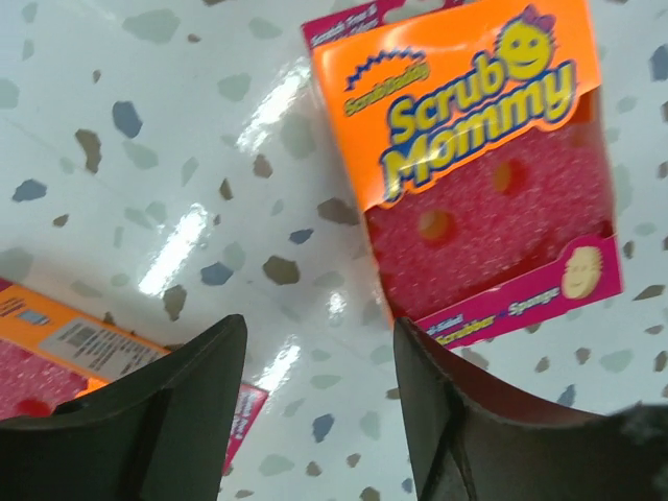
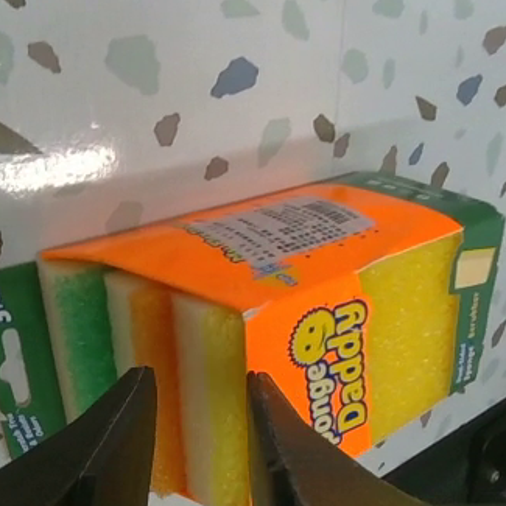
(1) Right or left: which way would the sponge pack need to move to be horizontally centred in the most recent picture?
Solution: left
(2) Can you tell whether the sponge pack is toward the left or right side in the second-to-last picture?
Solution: right
